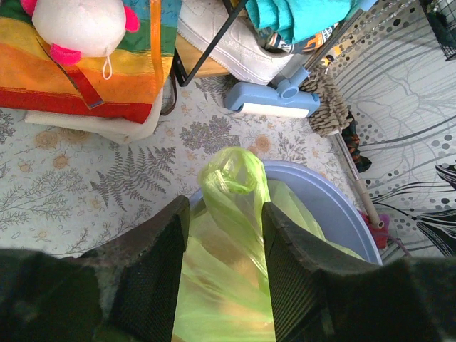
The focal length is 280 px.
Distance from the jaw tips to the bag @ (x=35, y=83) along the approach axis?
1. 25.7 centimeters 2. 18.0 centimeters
1
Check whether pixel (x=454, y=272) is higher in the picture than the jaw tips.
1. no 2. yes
1
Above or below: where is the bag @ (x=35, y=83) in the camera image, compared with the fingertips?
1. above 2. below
1
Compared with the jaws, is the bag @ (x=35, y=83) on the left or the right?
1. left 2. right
1
